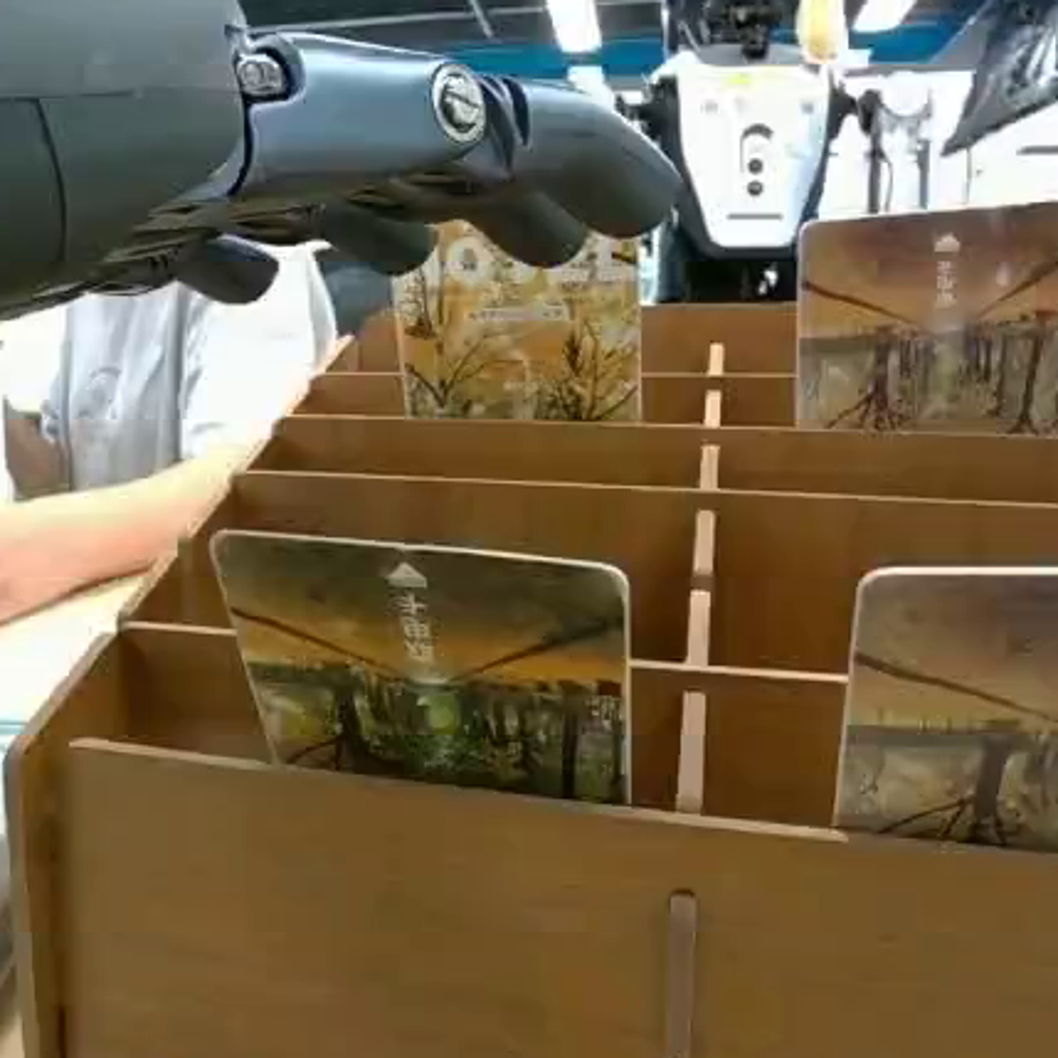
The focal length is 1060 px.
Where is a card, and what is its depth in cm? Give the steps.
Position in the image: (948, 294)
Opposite edges: (953, 210), (953, 430)
Span in pixels = 430 - 210 = 220 px
True span ≈ 4.0 cm
Depth = focal length × true span / span in pixels = 1060 × 4.0 / 220 = 19.3 cm
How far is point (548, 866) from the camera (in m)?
0.131
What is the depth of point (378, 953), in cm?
14.0
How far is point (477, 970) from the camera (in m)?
0.136
